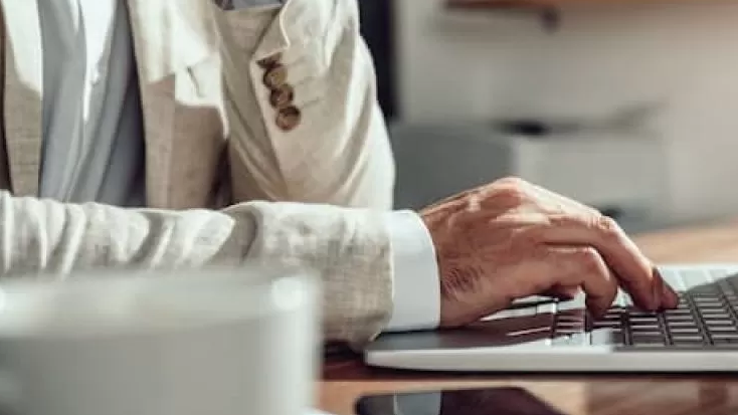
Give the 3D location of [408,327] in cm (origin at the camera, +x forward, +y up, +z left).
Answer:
(65, -7, -2)

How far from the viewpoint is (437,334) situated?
65 cm

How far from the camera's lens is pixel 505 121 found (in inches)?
93.3

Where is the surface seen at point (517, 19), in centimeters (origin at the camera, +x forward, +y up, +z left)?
(247, 39, -31)

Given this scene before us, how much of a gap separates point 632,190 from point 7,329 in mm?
1832

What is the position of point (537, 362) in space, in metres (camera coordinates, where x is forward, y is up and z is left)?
(0.58, -0.08, -0.08)

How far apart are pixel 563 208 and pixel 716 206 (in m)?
1.50

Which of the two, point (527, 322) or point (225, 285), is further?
point (527, 322)

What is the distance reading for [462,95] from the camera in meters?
2.45

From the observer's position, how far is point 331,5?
0.92 metres

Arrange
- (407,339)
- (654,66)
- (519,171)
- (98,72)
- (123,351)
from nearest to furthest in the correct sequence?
1. (123,351)
2. (407,339)
3. (98,72)
4. (519,171)
5. (654,66)

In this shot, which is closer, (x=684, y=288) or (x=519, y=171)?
(x=684, y=288)

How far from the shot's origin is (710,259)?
951 millimetres

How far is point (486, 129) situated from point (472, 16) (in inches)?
16.8

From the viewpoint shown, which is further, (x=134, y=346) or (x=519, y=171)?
(x=519, y=171)

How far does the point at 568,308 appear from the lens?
27.8 inches

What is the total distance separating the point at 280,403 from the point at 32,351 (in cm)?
6

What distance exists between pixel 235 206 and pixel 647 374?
23cm

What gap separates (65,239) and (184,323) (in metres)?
0.32

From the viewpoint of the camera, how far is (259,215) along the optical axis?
2.01 ft

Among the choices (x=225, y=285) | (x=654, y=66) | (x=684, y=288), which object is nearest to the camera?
(x=225, y=285)

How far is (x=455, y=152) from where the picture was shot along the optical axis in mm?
2003

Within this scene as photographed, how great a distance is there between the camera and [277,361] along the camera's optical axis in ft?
1.00
